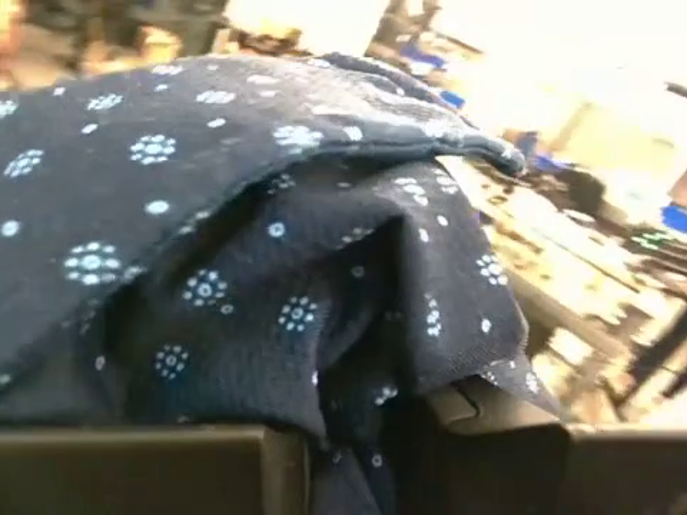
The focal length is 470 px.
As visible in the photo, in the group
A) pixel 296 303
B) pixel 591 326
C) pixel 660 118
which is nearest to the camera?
pixel 296 303

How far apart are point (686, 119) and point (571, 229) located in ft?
3.981

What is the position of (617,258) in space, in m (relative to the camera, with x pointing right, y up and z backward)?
(1.767, -0.005, -3.140)

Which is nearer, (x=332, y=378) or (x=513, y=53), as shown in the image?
(x=332, y=378)

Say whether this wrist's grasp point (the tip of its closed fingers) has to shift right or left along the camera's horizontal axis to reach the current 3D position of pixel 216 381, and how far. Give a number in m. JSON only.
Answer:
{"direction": "left", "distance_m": 0.020}

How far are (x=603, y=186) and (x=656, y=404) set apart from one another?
5.041 feet

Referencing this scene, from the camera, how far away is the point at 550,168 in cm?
367.8

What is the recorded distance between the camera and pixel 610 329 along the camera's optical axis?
3061 millimetres

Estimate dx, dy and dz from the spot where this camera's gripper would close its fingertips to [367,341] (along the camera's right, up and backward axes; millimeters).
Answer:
(2, 5, 30)

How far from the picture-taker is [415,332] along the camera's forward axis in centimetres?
7.1

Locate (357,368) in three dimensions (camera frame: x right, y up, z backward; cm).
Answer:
(0.2, -1.9, -7.9)

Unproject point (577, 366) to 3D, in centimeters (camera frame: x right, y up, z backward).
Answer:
(150.2, -70.7, -310.8)

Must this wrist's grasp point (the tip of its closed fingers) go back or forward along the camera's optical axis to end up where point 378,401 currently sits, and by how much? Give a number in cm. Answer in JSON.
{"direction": "back", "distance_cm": 3.2}

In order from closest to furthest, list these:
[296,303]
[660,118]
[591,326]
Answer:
[296,303] → [591,326] → [660,118]

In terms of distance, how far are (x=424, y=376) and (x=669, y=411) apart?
4013 millimetres

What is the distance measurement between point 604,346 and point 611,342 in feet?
0.190

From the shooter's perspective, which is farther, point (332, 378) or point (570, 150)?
point (570, 150)

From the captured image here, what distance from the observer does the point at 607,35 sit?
3.433 metres

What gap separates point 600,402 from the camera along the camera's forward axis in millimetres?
3267

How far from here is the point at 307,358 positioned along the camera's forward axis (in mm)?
66

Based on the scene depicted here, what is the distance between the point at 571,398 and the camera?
3128mm

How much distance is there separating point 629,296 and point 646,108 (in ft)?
5.154

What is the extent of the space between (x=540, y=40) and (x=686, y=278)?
1946 mm

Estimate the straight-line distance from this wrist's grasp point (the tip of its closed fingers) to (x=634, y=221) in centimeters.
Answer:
401.2

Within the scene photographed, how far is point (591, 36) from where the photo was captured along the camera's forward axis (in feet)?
11.366

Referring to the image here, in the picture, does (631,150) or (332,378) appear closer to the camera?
(332,378)

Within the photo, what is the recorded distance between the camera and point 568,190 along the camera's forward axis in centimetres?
358.5
